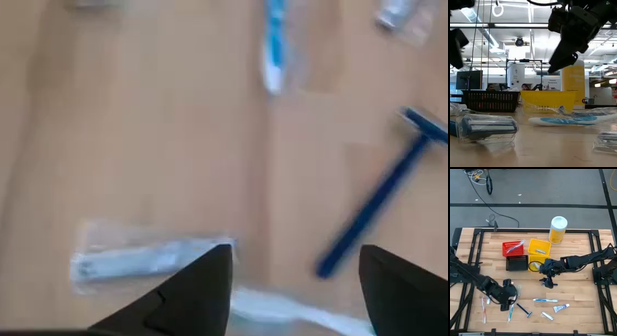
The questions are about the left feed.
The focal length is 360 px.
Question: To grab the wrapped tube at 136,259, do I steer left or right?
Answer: left

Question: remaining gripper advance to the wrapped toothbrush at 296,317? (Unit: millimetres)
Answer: around 44 millimetres

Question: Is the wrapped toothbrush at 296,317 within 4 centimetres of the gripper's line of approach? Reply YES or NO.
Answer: NO

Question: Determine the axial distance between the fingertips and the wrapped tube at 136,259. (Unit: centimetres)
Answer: around 5.6 centimetres

